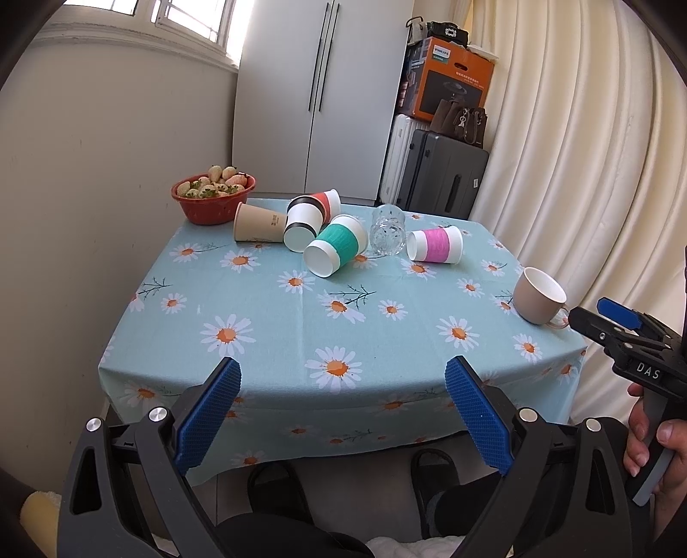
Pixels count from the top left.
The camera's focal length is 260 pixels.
From the camera, how far is the tan paper cup near (258, 222)? Not visible? Then just say "n/a".
about 42.0 centimeters

Measure pixel (410, 485) to pixel (252, 256), straight line.
about 62.4 centimeters

Give a pixel on a green-banded cup, and its distance along the optical axis in centimetres. Not visible? Then just say "n/a".
(337, 251), 38.1 centimeters

When you look at this picture and think about how far things are from the camera, which would you say is nearer, the red-banded cup near (326, 201) or pixel (278, 458)? Not visible? Then just say "n/a".
pixel (278, 458)

